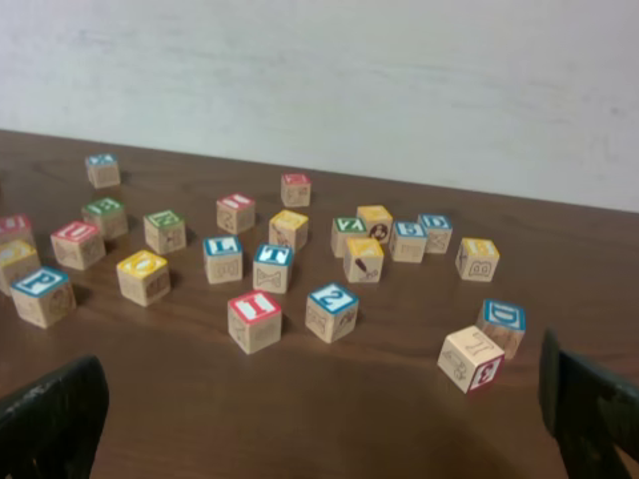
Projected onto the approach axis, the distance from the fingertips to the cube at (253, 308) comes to 0.195 metres.
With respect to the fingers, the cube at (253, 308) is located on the left.
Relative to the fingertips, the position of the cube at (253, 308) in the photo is higher.
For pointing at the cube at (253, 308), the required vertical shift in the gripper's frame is down.
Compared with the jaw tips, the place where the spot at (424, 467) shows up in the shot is lower.
